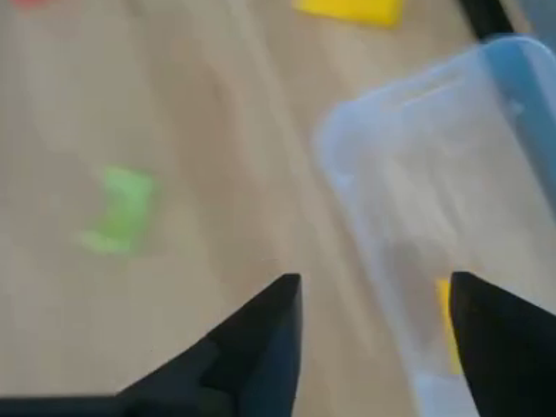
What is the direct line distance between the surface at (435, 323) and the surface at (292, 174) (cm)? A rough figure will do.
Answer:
15cm.
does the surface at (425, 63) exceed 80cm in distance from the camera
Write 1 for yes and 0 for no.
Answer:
0
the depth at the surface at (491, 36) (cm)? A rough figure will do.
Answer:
31cm.
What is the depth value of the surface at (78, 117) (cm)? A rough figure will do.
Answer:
39cm.
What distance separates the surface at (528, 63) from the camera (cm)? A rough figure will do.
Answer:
25cm.
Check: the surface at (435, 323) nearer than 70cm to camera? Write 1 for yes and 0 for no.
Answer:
1
